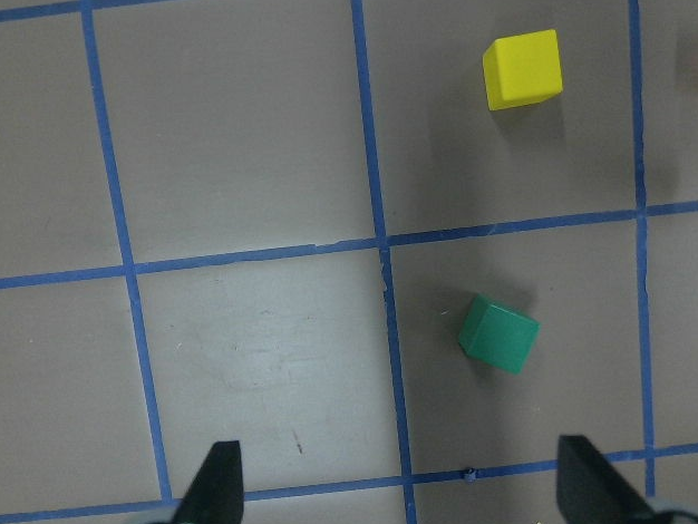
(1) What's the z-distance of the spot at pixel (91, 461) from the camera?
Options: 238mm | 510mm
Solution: 510mm
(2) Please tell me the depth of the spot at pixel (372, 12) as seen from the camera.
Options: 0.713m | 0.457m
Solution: 0.457m
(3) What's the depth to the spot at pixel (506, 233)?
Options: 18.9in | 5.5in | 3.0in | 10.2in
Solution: 18.9in
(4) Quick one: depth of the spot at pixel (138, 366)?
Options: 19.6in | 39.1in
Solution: 19.6in
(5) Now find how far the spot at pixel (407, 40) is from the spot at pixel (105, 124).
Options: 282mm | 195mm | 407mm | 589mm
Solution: 282mm
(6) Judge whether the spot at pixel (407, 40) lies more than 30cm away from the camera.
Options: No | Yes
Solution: Yes
